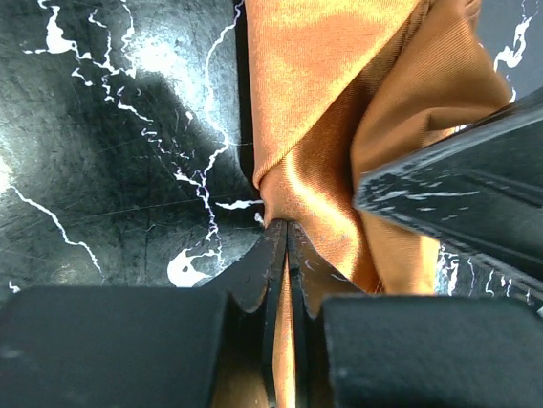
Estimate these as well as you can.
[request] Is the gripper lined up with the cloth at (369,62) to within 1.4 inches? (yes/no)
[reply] No.
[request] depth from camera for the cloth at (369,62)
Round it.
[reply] 5 inches.
